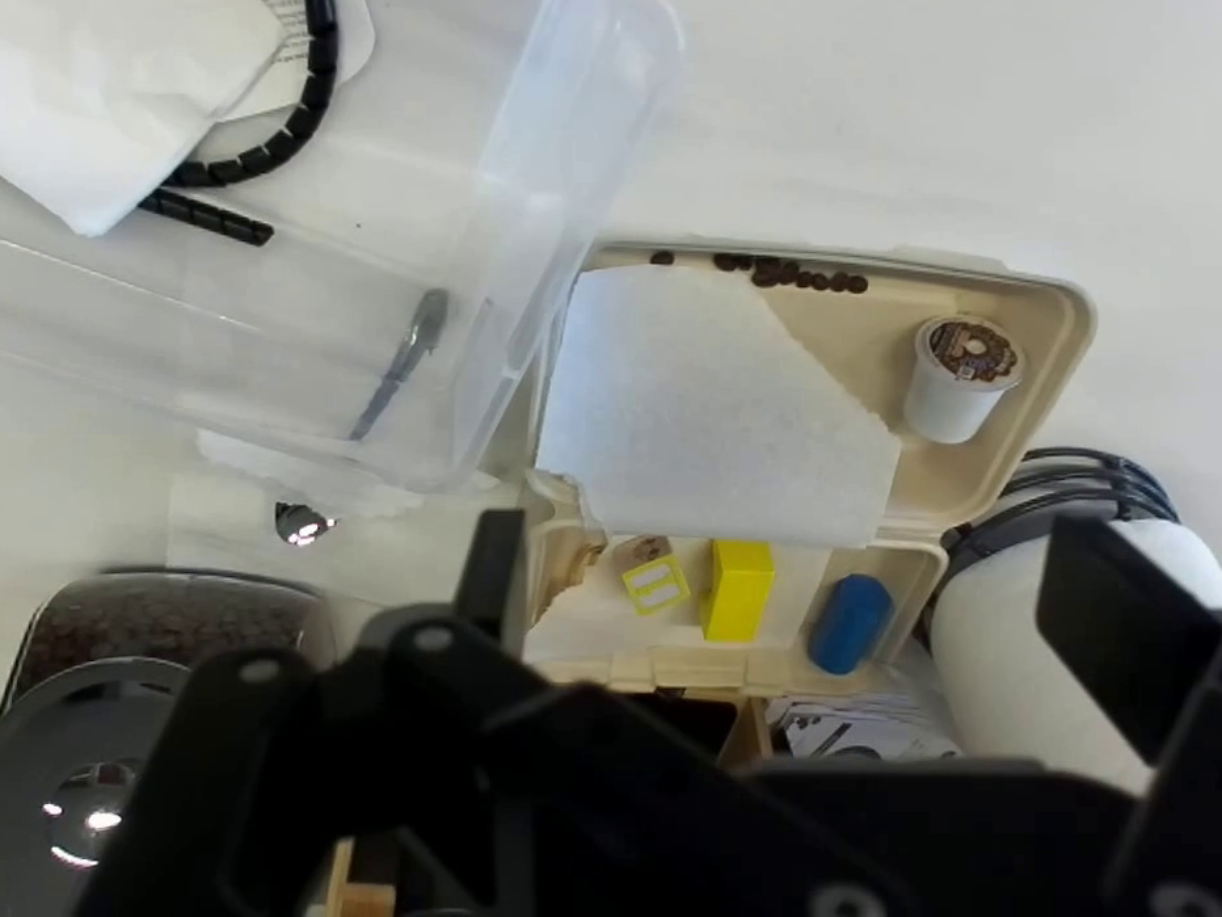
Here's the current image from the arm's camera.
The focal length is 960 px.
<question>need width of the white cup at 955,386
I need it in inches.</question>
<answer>about 1.7 inches</answer>
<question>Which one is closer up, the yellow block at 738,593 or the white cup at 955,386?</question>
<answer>the white cup</answer>
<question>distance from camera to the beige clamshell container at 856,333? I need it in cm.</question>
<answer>about 46.4 centimeters</answer>
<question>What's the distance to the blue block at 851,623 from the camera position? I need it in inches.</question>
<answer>about 21.9 inches</answer>
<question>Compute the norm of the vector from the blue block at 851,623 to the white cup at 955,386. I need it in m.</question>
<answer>about 0.178 meters</answer>
